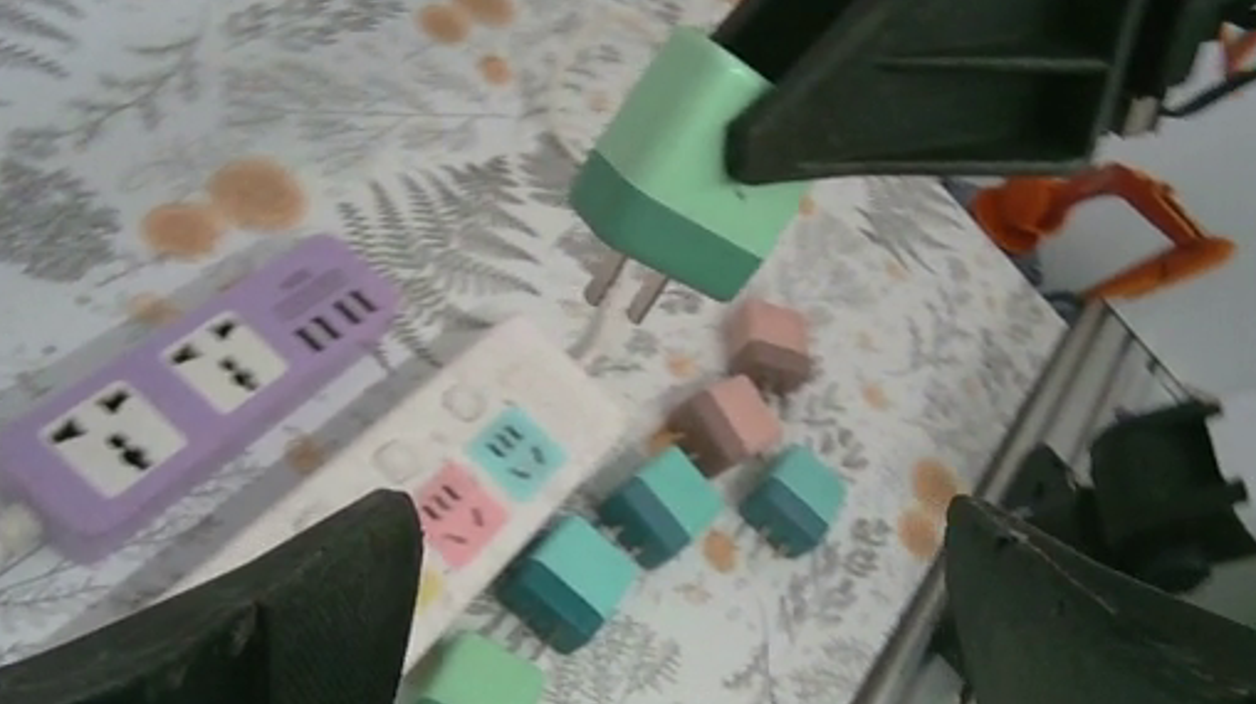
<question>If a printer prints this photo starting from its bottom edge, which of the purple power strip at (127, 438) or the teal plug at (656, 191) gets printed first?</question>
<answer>The purple power strip.</answer>
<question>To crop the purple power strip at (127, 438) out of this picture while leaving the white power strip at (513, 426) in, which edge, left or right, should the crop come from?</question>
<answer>Left.</answer>
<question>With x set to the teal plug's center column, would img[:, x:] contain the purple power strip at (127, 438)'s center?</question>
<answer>No.</answer>
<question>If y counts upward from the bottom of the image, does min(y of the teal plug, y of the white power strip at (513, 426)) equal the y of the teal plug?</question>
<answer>No.</answer>
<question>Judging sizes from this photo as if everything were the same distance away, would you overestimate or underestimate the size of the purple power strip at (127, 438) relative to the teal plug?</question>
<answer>Underestimate.</answer>
